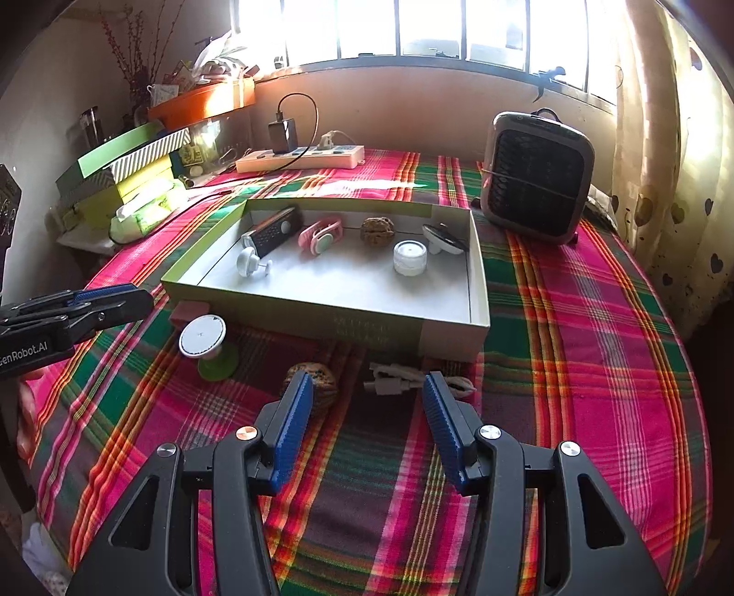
How long is the pink clip near (327,230), as best you can tell? I need it in cm.
4.4
